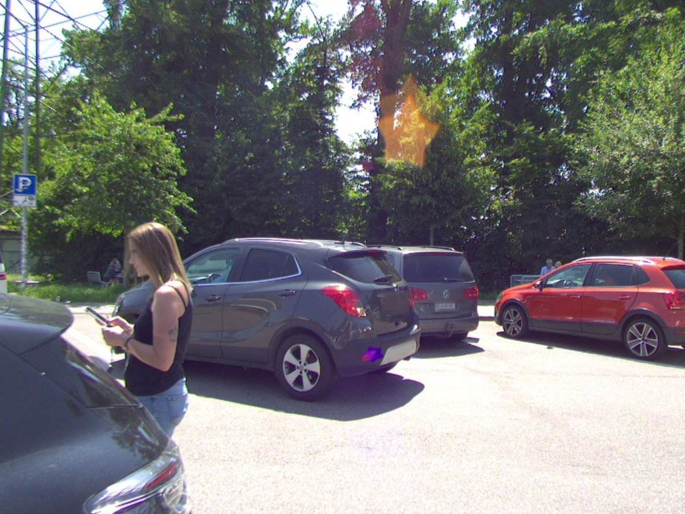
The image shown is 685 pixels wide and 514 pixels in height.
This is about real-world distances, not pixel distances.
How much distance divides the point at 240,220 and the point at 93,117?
1037 cm

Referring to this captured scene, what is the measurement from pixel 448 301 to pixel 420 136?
33.8ft

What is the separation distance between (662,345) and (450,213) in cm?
1039

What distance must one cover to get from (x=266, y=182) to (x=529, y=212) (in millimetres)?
12390

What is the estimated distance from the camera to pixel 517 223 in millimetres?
25994

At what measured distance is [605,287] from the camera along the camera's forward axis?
28.6ft

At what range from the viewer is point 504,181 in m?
29.9

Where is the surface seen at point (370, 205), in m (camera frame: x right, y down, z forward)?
(1.38, -2.42, 27.39)

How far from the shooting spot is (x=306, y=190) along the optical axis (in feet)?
102

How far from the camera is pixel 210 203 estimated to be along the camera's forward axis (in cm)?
3000

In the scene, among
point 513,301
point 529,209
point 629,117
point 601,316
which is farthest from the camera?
point 529,209

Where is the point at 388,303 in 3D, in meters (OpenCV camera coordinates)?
(0.51, 0.48, 6.12)

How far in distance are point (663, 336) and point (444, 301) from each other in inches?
124

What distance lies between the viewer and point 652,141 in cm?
1623

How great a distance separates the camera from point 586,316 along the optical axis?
8956 mm

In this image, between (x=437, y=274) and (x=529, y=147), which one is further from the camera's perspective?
(x=529, y=147)

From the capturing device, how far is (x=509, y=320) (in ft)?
33.8

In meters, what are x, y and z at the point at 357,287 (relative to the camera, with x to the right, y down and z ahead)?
(0.15, 0.30, 5.79)

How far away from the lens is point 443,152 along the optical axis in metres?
18.3

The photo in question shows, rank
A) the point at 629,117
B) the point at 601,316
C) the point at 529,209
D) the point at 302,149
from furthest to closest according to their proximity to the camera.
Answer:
the point at 302,149, the point at 529,209, the point at 629,117, the point at 601,316

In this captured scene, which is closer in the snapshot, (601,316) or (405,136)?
(601,316)

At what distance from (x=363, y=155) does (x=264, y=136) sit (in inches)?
222

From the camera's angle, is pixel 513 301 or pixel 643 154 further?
pixel 643 154
